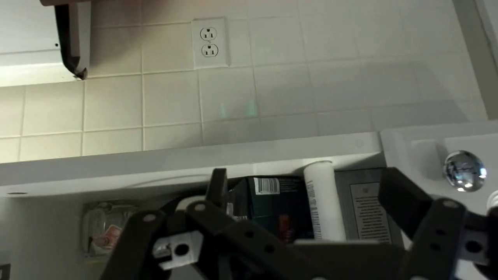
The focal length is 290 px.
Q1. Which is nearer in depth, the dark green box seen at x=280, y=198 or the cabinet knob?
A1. The cabinet knob

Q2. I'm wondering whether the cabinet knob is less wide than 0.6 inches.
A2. No

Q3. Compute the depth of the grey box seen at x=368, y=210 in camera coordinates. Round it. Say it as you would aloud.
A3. Thirteen inches

